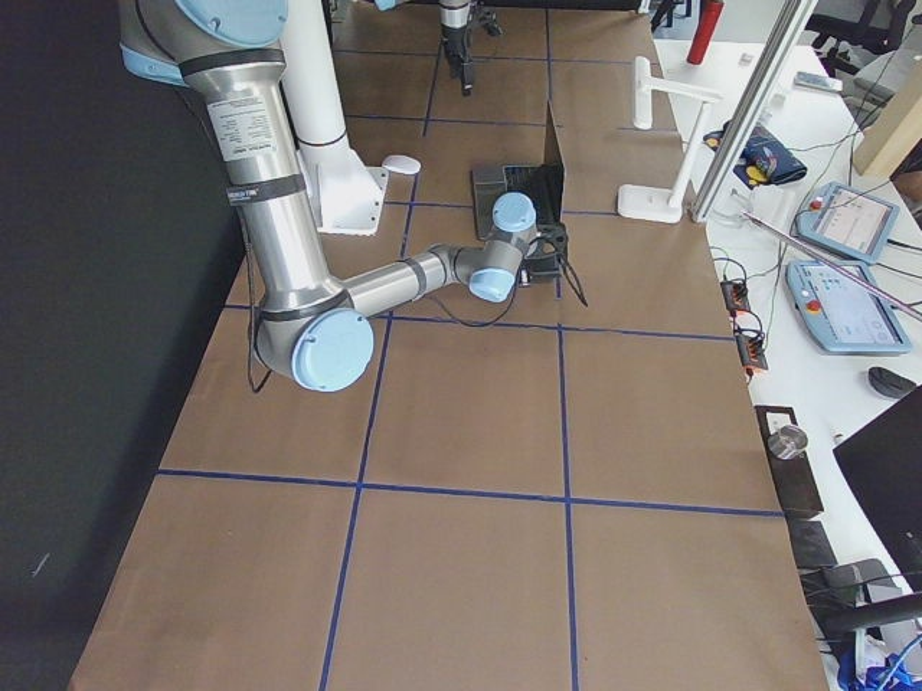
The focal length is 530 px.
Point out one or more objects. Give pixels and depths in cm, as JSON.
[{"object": "grey laptop", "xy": [543, 183], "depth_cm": 151.8}, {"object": "black desk mouse", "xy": [883, 380], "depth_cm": 124.9}, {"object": "aluminium frame post", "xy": [781, 49], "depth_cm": 105.3}, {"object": "white desk lamp", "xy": [637, 203], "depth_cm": 145.1}, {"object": "white computer mouse", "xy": [405, 164], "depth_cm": 154.5}, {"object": "navy space print pouch", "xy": [761, 161], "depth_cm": 172.4}]
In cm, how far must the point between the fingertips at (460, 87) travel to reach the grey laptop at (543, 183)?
34.5
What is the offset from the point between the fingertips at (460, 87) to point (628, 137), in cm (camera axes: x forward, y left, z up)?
22.4, -52.2, -5.1
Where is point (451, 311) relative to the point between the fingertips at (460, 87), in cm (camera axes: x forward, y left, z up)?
-16.4, 2.0, -61.0
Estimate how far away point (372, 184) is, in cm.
144.6
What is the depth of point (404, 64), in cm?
190.7
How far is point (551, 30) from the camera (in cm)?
205.9
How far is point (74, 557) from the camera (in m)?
0.972
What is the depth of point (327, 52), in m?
1.135
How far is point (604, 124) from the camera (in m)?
1.706
